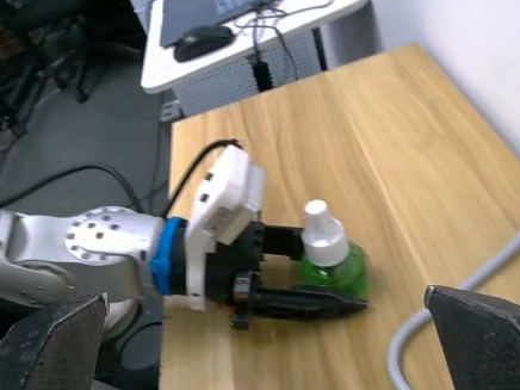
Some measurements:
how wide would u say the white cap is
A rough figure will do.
0.03 m
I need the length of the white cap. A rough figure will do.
0.04 m
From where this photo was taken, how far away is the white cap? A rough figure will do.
0.29 m
